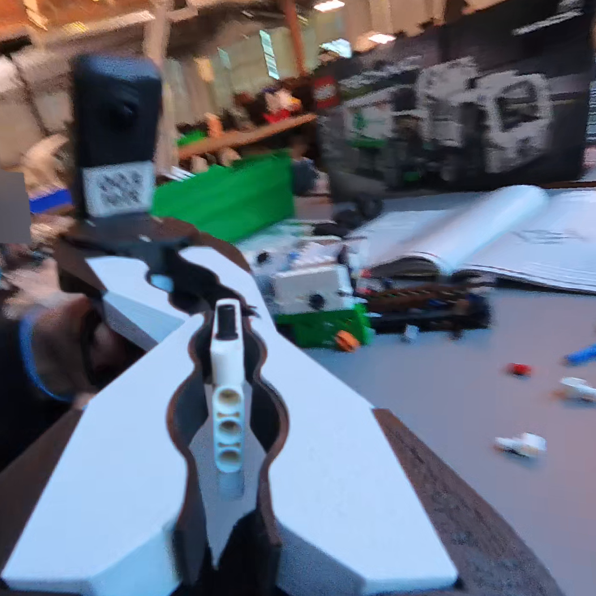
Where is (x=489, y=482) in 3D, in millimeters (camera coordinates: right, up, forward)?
(84, -86, 210)

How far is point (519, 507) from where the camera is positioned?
0.639 ft

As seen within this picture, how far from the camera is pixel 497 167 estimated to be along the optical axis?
0.63 metres

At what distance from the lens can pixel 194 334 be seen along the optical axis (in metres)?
0.12

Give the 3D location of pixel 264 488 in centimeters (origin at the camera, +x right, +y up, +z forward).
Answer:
(-0.6, -3.3, 7.3)

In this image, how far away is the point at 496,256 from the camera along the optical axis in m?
0.41

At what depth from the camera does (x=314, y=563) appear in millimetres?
62

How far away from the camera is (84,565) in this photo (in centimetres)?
5.6

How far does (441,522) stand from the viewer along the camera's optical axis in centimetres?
7.1

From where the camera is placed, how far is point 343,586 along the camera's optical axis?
60mm

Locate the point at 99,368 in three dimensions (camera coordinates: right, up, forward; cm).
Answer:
(-11.6, -4.2, 24.7)

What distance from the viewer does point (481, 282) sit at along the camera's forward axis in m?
0.35
